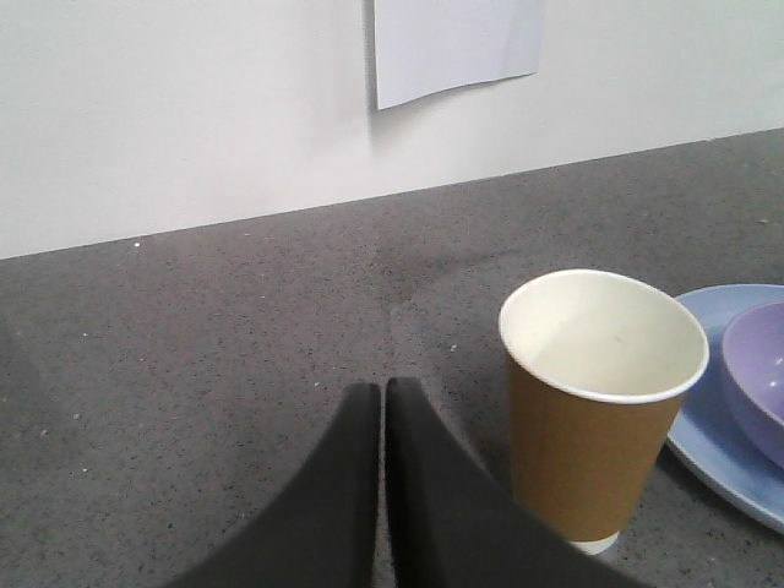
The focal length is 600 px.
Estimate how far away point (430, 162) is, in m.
0.674
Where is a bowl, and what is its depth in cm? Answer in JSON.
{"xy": [752, 339], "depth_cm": 38.0}
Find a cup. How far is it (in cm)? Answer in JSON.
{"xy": [605, 352], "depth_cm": 31.5}
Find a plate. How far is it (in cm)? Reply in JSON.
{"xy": [706, 440], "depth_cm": 35.4}
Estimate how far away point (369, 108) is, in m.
0.622
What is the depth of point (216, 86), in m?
0.573
